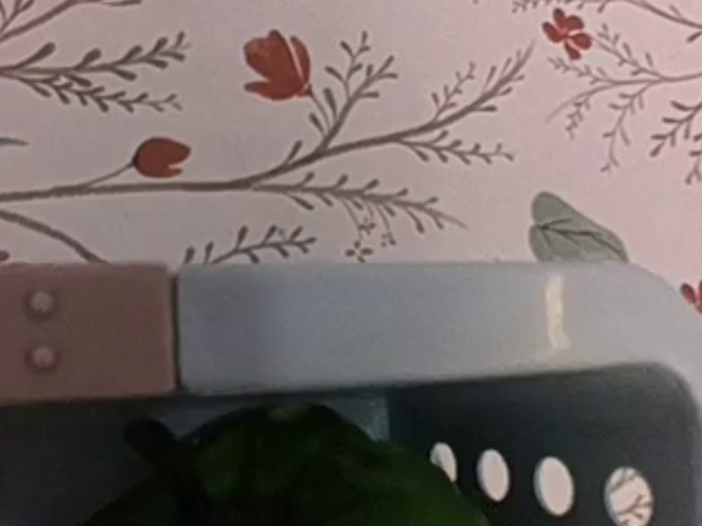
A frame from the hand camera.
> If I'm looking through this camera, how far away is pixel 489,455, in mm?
About 120 mm
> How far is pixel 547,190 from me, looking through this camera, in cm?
About 17.9 cm
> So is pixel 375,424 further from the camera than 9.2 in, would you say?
No
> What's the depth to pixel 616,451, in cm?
About 9.3 cm
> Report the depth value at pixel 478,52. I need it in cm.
About 17.7 cm
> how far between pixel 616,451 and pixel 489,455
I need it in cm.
About 3.0 cm
